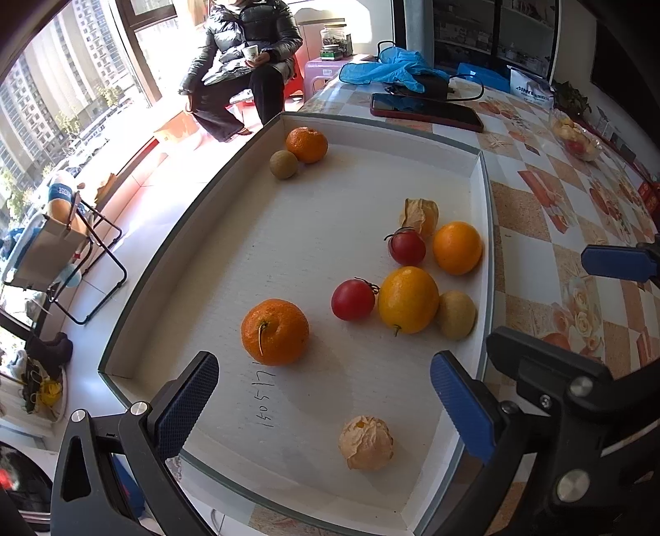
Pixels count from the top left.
- In this image, is the tangerine narrower than 2 cm?
- no
- How far does the camera sit from the husked physalis?
- roughly 15.3 cm
- In terms of depth, which comes first from the camera: the shallow white tray or the kiwi?
- the kiwi
- Estimate the distance between the camera and the tangerine.
- roughly 11.6 cm
